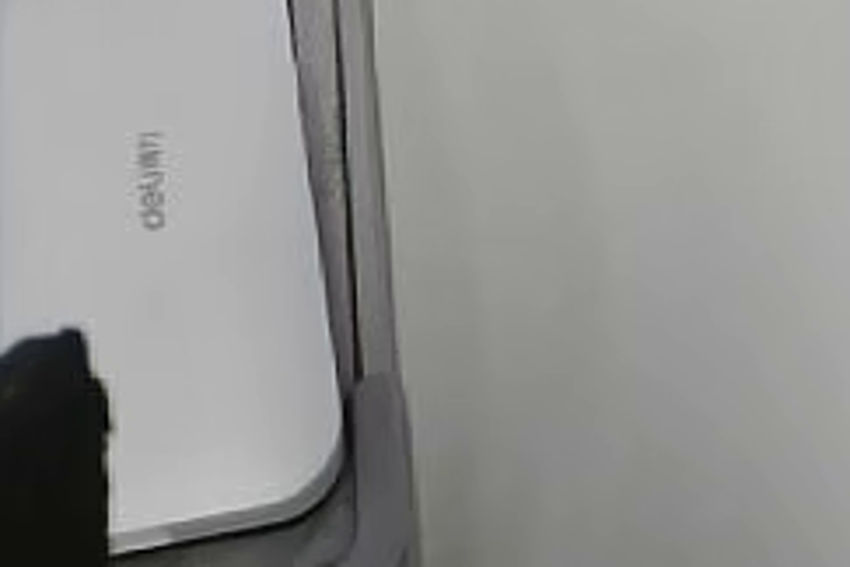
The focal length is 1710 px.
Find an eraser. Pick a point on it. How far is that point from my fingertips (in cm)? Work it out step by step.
Where the fingertips would meet: pixel (509, 443), depth: about 12.1 cm
Eraser: pixel (173, 246), depth: about 34.1 cm
Ahead = object depth - fingertip depth = 34.1 - 12.1 = 22.0 cm
Right of the fingertips: about -6.9 cm
Down from the fingertips: about 0.7 cm
Straight-line distance = sqrt(ahead^2 + right^2 + down^2) = sqrt(22.0^2 + (-6.9)^2 + 0.7^2) = 23.1 cm
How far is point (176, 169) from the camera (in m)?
0.355
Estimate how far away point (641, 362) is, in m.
0.355
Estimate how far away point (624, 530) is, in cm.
33.4
